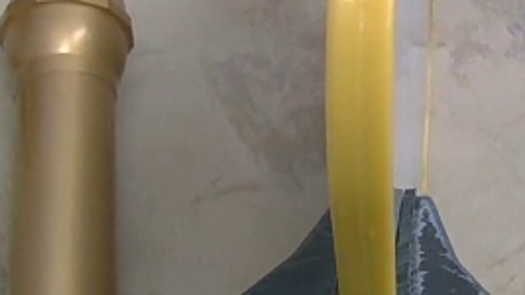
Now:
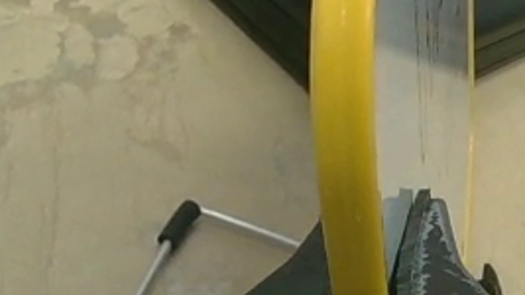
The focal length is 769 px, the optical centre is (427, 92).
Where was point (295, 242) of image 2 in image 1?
out of view
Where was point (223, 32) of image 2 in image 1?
out of view
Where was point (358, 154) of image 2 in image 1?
moved
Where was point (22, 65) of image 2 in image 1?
out of view
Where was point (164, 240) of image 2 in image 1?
out of view
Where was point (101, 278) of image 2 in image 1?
out of view
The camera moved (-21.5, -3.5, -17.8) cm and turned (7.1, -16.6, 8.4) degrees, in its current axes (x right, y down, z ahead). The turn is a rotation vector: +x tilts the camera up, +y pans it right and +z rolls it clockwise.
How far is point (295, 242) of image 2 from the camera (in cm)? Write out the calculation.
Match in image 1: out of view, so can't triangulate
Estimated depth: about 40.1 cm
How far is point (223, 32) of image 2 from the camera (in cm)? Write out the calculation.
Match in image 1: out of view, so can't triangulate
Estimated depth: about 51.6 cm
